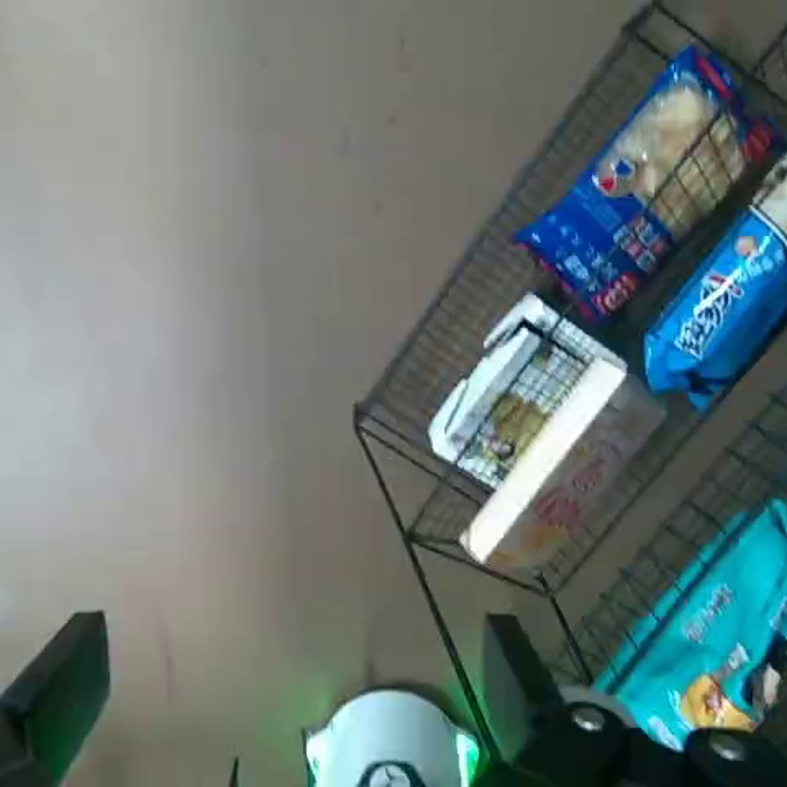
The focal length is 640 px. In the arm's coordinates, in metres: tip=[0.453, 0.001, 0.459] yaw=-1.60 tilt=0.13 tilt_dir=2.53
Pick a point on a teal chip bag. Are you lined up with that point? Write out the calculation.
Teal chip bag: pixel (771, 599)
Spot straight below the gripper: (361, 346)
Error right in the picture ≈ 0.154 m
Error up in the picture ≈ -0.031 m
Picture right, in the arm's axes = (cos(yaw), sin(yaw)) = (cos(-1.60), sin(-1.60)) = (-0.029, -1.000)
Picture up, in the arm's axes = (-sin(yaw), cos(yaw)) = (1.000, -0.029)
Move = error right × picture right + error up × picture up = 0.154 × (-0.029, -1.000) + (-0.031) × (1.000, -0.029) = (-0.035, -0.153) m
Target = tip + move = (0.453, 0.001) + (-0.035, -0.153) = (0.418, -0.152) m
Distance to move = √((-0.035)² + (-0.153)²) = 0.157 m
Lined up (within 0.02 m)? 0.157 ≥ 0.02, so no
